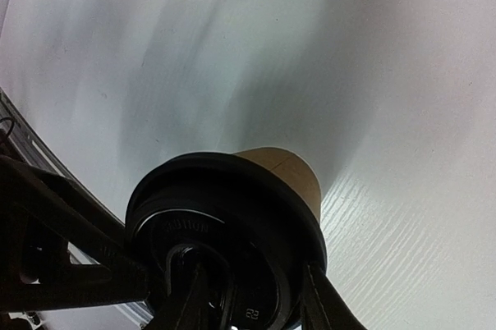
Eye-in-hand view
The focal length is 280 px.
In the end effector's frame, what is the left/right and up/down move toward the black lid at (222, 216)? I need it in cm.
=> left: 1.0 cm and up: 2.6 cm
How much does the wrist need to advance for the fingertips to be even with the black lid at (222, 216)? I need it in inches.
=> 0.2 in
